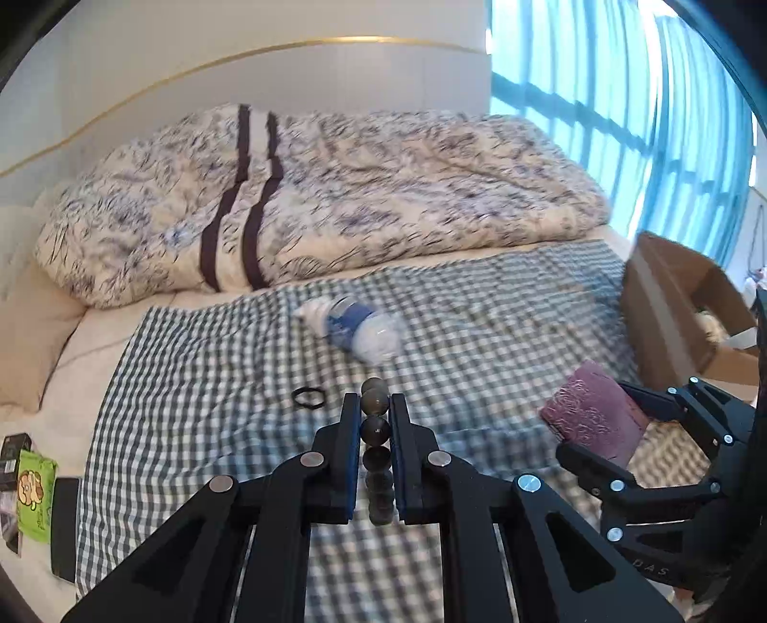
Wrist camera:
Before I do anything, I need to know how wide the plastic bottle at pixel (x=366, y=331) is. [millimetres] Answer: 59 millimetres
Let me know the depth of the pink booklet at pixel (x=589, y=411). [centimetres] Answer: 13.8 centimetres
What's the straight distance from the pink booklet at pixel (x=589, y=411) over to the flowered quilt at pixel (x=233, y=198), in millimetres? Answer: 718 millimetres
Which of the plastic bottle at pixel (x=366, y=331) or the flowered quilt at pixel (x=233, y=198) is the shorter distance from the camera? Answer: the plastic bottle
